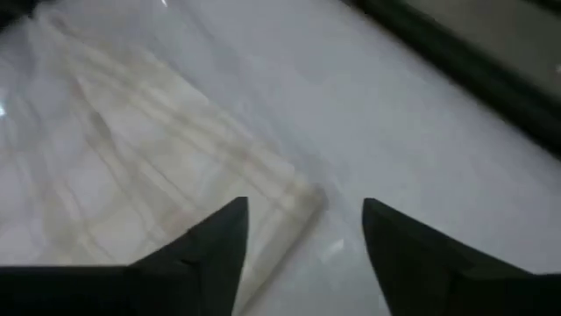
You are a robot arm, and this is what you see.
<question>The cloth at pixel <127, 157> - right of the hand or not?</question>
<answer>no</answer>
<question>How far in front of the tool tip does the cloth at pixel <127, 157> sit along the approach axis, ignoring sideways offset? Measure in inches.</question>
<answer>about 5.4 in</answer>
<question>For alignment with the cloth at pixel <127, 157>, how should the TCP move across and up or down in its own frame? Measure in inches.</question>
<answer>left: 5.8 in / down: 1.2 in</answer>
